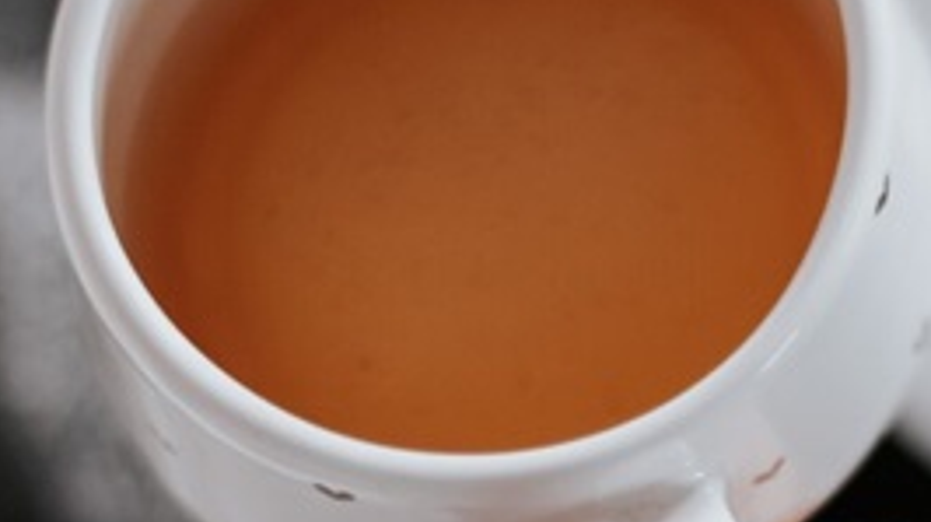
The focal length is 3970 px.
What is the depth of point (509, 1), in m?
0.426
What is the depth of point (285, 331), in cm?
41.5
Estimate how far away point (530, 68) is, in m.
0.425
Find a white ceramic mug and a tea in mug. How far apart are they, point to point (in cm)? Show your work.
White ceramic mug: pixel (582, 485), depth: about 37.6 cm
Tea in mug: pixel (488, 145), depth: about 42.2 cm
Gap across the image: about 3.8 cm
Depth gap = 42.2 - 37.6 = 4.6 cm
Straight-line distance = sqrt(gap across the image^2 + depth gap^2) = sqrt(3.8^2 + 4.6^2) = 6.0 cm
